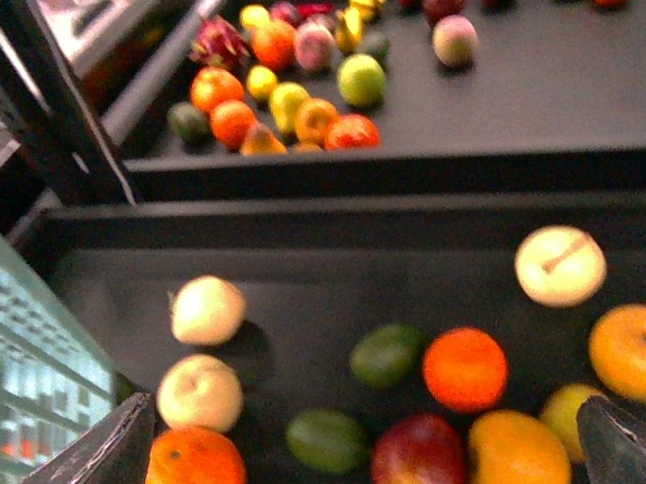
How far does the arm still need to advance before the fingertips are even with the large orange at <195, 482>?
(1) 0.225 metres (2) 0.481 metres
(1) 0.225 metres
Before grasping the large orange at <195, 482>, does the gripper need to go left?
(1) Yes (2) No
(1) Yes
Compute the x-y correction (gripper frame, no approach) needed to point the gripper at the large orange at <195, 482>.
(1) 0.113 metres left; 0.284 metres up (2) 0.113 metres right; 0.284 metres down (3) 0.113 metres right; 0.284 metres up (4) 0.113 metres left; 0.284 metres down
(4) 0.113 metres left; 0.284 metres down
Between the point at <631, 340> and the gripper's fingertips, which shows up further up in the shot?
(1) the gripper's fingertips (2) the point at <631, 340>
(2) the point at <631, 340>
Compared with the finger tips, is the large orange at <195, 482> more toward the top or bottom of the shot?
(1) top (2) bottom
(2) bottom
